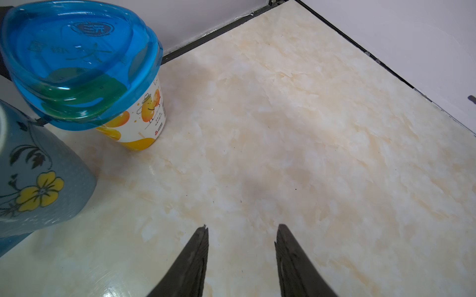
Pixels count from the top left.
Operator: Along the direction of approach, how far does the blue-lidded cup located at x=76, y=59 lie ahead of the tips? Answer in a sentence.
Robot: The forward offset of the blue-lidded cup located at x=76, y=59 from the gripper's fingertips along the approach axis is 54 mm.
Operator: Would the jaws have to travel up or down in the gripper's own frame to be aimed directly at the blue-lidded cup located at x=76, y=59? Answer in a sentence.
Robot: To aim directly at the blue-lidded cup located at x=76, y=59, the end effector must shift, in its own frame, up.
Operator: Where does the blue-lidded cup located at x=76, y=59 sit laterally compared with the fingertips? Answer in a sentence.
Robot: Measured left/right from the fingertips, the blue-lidded cup located at x=76, y=59 sits 103 mm to the left.
